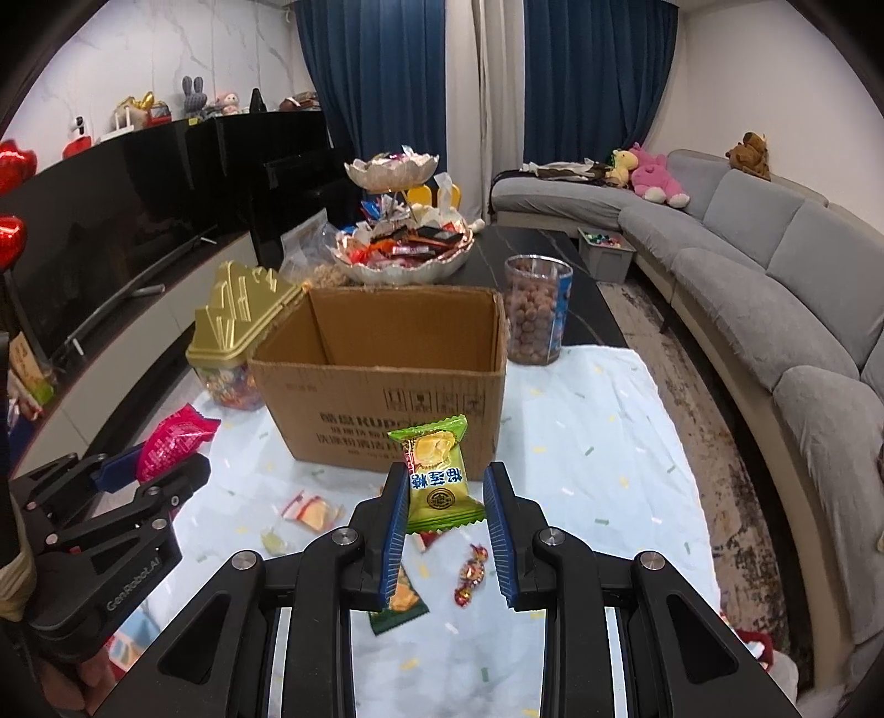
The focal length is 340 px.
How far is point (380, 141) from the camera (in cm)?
213.4
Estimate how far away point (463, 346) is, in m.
0.414
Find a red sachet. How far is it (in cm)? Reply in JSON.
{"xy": [179, 434], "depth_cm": 13.9}
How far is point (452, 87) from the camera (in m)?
1.807
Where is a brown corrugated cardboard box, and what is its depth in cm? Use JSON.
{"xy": [428, 355], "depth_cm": 43.0}
